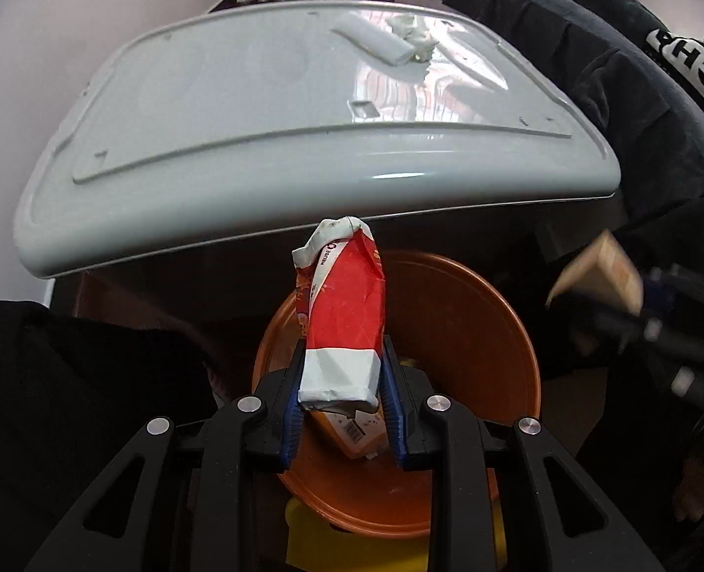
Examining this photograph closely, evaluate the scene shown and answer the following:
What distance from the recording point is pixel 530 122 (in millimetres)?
238

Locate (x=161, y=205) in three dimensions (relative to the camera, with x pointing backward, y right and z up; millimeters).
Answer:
(-152, -114, 48)

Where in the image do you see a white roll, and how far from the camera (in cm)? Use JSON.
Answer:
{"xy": [374, 43], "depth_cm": 25.9}

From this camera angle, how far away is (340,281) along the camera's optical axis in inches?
4.39

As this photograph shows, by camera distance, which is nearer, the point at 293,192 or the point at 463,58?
the point at 293,192

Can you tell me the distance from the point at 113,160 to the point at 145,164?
0.040 meters

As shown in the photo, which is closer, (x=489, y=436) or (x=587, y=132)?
(x=489, y=436)

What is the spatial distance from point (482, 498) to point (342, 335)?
0.065 meters

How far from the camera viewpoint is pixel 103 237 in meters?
0.144

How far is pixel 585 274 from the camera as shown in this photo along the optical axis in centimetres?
9.5

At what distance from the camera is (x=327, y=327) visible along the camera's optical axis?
0.099m

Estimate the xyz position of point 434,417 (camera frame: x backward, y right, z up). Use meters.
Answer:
(-0.073, 0.022, -0.035)

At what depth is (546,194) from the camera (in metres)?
0.207

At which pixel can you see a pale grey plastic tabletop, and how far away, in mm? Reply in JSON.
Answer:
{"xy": [225, 117], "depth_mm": 193}

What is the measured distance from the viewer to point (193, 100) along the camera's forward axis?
0.663 feet

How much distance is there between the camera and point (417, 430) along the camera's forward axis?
0.073m

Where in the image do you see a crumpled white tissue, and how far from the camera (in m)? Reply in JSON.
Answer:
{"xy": [415, 36], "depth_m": 0.253}

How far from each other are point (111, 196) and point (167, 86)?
15.1cm

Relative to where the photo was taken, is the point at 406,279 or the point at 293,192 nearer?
the point at 293,192

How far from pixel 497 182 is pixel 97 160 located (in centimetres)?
31.7
